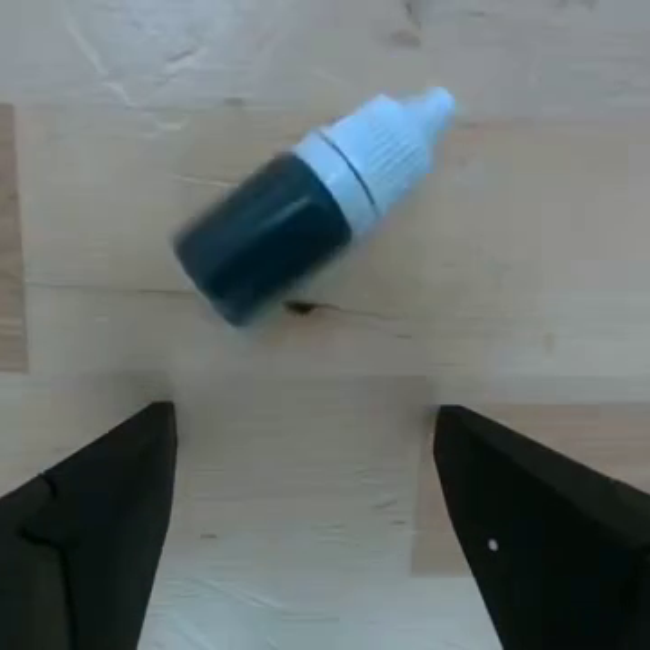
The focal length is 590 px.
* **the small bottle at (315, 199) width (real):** 1.7 cm
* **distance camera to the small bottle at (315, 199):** 9.1 cm
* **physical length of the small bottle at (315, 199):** 5.3 cm
